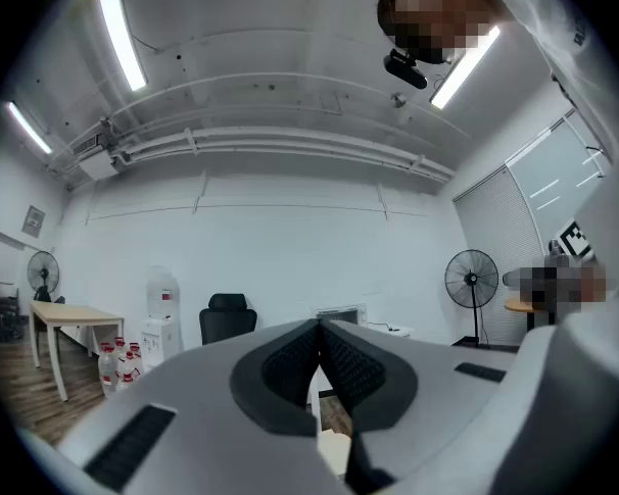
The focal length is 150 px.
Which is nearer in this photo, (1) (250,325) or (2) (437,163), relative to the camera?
(1) (250,325)

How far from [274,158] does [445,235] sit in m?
2.874

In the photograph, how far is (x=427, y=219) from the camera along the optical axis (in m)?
1.989

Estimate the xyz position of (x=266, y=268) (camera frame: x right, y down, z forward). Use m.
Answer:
(-0.428, 0.212, 1.479)

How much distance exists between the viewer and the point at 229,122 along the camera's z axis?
5.169 ft

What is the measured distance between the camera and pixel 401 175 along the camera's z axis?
2.183 metres

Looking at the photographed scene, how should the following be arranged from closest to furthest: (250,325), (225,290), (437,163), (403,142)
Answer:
1. (250,325)
2. (225,290)
3. (437,163)
4. (403,142)

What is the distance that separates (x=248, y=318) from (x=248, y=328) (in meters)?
0.081

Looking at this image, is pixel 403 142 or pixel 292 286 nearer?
pixel 292 286

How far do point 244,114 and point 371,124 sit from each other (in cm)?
168.0

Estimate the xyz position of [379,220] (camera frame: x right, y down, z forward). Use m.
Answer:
(0.888, -0.338, 1.826)

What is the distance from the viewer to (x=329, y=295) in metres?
1.497

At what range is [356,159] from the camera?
5.436 ft

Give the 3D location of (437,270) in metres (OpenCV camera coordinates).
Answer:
(1.805, 0.339, 1.770)

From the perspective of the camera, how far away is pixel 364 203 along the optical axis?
1.864 meters

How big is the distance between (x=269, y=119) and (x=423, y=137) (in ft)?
7.846

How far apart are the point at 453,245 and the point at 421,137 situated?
1.840 meters

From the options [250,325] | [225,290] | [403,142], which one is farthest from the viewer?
[403,142]

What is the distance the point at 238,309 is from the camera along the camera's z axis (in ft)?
4.182

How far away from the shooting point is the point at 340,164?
2.008m

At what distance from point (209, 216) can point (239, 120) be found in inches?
52.64

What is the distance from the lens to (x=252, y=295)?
4.575ft

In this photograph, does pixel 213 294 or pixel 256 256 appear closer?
pixel 213 294
